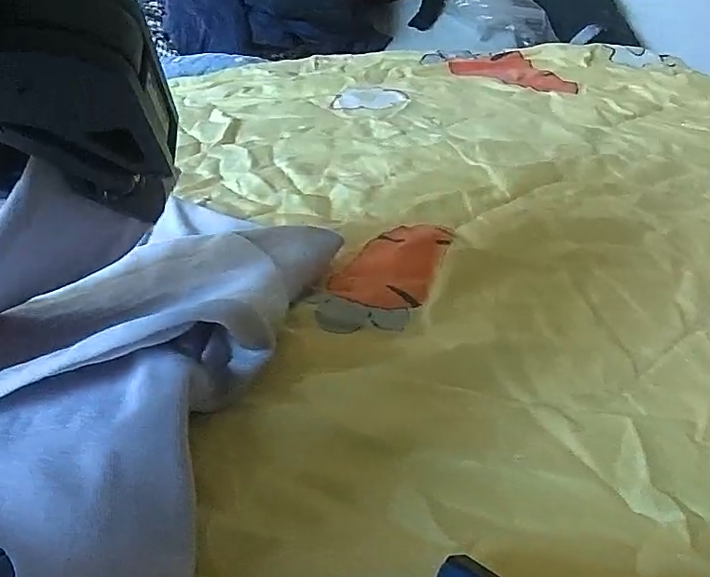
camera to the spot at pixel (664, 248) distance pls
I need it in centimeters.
around 30 cm
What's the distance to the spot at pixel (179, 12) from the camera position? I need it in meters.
around 1.46 m
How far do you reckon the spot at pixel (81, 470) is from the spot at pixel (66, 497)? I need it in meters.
around 0.01 m
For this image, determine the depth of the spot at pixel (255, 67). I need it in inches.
around 28 in
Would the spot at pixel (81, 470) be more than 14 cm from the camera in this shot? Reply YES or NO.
YES
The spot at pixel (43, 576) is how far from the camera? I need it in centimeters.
around 15 cm
